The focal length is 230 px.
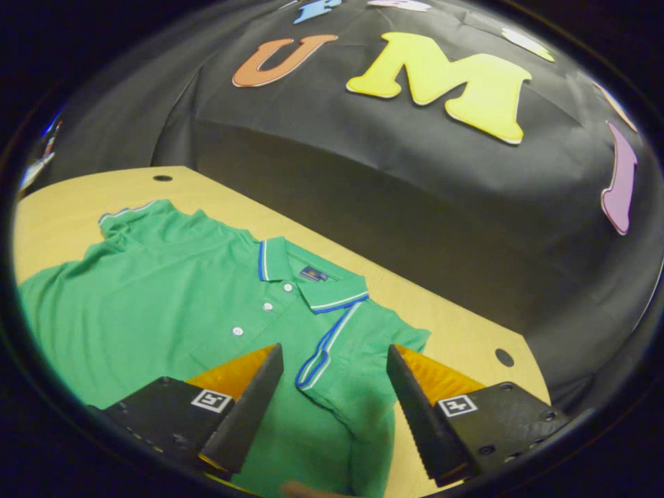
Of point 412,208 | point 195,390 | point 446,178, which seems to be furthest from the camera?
point 412,208

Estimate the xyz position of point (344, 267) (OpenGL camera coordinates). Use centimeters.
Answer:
(2.1, -3.6, -38.1)

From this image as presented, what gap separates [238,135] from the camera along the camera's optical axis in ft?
1.47

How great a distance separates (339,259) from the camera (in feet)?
1.32

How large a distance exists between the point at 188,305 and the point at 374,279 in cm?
29.3

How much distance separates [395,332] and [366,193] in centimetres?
26.5

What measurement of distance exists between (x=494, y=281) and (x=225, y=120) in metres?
0.78

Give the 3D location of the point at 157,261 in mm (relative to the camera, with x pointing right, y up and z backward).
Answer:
(-216, -15, -210)

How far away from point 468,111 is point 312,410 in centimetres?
51.2

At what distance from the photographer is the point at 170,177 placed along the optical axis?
1.637ft

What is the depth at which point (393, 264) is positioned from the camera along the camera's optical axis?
1.389 feet

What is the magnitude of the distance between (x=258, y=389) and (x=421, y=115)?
451mm

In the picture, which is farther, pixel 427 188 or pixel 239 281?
pixel 427 188

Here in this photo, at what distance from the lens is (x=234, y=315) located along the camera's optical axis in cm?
19.5

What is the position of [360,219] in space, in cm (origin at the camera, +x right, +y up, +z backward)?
(5.2, 6.3, -40.9)

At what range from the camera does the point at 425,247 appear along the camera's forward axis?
380 mm

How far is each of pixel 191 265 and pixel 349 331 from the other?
20.1 cm

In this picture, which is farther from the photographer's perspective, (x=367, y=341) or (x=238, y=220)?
(x=238, y=220)

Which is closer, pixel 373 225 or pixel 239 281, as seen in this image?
pixel 239 281

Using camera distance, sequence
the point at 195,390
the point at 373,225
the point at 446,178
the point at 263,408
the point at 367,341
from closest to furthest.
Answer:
the point at 195,390 < the point at 263,408 < the point at 367,341 < the point at 446,178 < the point at 373,225

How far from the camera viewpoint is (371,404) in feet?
0.47

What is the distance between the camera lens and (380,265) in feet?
1.43

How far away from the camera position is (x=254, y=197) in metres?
0.50
